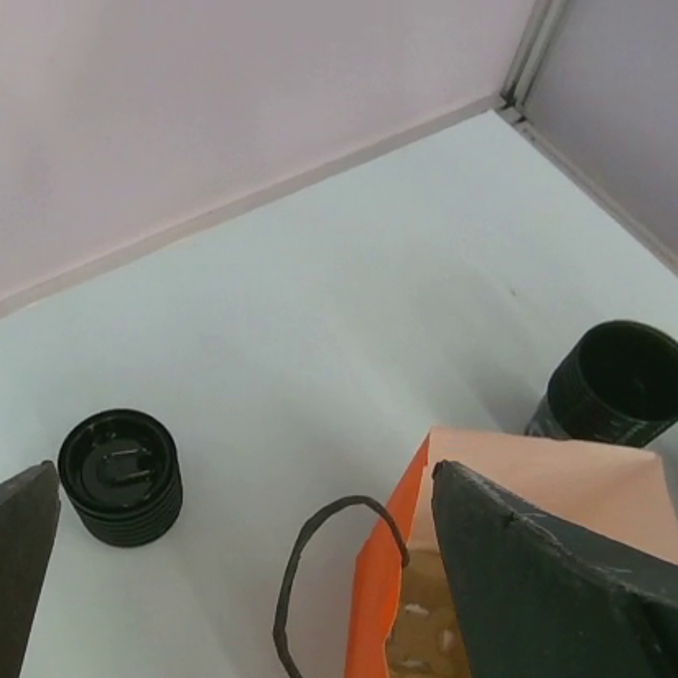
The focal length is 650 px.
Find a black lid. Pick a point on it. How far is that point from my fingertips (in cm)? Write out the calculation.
Where the fingertips would meet: pixel (242, 476), depth: about 14.9 cm
Black lid: pixel (119, 464), depth: about 50.9 cm
Forward = object depth - fingertip depth = 50.9 - 14.9 = 36.0 cm
Right of the fingertips: about -10.2 cm
Down from the fingertips: about 3.4 cm
Straight-line distance = sqrt(forward^2 + right^2 + down^2) = sqrt(36.0^2 + (-10.2)^2 + 3.4^2) = 37.6 cm
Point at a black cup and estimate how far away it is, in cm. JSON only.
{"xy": [624, 385], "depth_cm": 52.0}
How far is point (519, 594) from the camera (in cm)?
10.2
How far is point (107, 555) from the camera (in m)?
0.545
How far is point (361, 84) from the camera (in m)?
0.709
